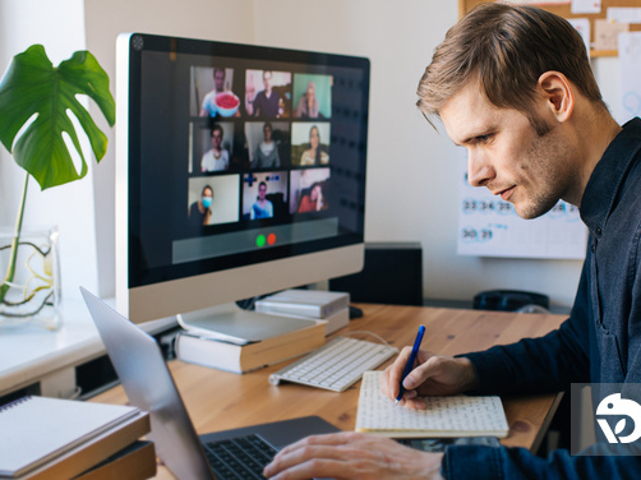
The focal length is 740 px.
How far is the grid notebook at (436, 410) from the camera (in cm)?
108.3
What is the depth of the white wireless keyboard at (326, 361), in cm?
135.6
